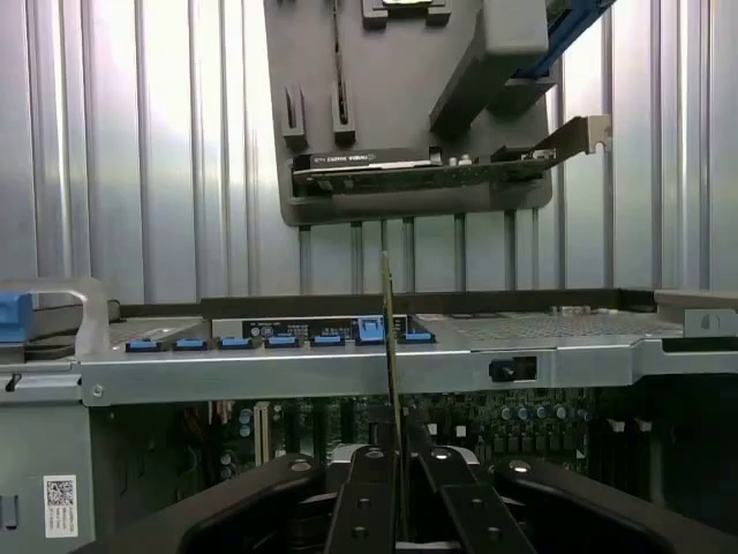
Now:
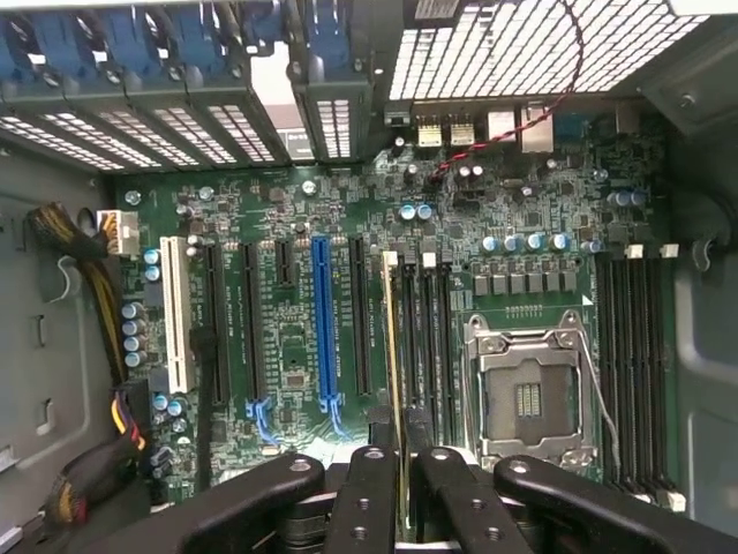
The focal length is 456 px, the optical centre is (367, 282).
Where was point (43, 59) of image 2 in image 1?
hidden
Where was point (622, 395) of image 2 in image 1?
hidden
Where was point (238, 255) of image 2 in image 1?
[310, 416]
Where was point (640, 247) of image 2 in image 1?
[622, 424]
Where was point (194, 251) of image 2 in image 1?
[278, 416]
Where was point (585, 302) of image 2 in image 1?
[578, 456]
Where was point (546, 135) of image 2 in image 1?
hidden
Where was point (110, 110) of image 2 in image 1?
hidden
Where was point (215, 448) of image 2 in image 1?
out of view
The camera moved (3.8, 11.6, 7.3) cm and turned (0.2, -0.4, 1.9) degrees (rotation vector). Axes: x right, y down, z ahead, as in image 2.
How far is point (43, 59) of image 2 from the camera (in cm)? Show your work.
In image 1: hidden, so can't triangulate
Depth by eye ≈ 14.4 cm
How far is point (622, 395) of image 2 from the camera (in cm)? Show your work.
In image 1: hidden, so can't triangulate
Depth by eye ≈ 26.2 cm
